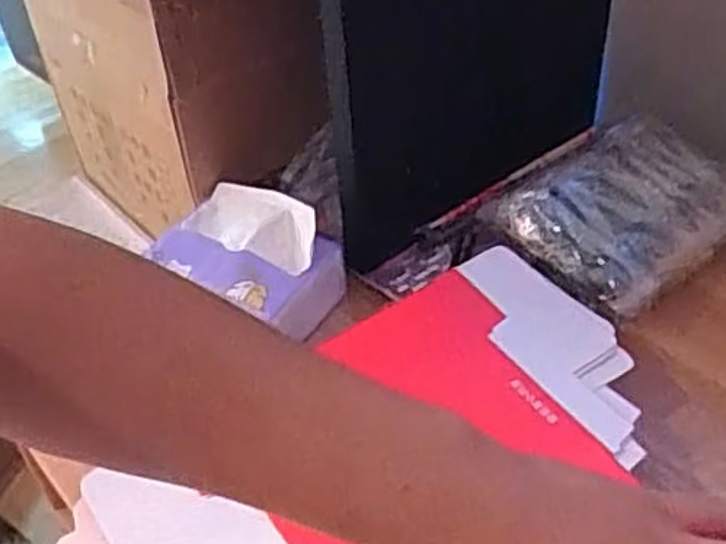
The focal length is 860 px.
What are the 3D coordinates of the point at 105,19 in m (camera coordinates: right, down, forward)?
(-0.208, -0.204, 0.699)

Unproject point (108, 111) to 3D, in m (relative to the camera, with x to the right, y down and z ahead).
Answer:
(-0.238, -0.150, 0.809)

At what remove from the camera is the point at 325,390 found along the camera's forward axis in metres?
0.296

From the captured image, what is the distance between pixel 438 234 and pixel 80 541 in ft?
1.202

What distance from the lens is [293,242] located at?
651 millimetres

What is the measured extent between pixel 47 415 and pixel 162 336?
0.044 metres

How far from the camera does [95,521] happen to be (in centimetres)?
50.3

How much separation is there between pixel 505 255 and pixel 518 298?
0.142ft

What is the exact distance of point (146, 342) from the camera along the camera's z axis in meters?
0.282

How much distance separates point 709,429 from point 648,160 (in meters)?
0.236

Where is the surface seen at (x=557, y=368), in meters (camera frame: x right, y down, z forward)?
(0.127, 0.063, 0.564)

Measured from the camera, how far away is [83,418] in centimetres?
27.7

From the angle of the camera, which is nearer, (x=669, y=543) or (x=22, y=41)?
(x=669, y=543)

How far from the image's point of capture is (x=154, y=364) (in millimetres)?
281

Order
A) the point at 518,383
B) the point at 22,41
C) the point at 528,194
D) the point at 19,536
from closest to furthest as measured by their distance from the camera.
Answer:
1. the point at 518,383
2. the point at 528,194
3. the point at 22,41
4. the point at 19,536

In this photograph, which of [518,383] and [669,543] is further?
[518,383]

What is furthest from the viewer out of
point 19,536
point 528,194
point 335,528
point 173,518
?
point 19,536

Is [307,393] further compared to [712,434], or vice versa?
[712,434]

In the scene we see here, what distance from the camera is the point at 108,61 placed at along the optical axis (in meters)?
0.737

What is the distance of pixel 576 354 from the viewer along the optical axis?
57.2cm

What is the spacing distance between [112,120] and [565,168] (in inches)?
16.31

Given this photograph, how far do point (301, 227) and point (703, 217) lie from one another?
319mm

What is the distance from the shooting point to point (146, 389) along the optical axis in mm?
278
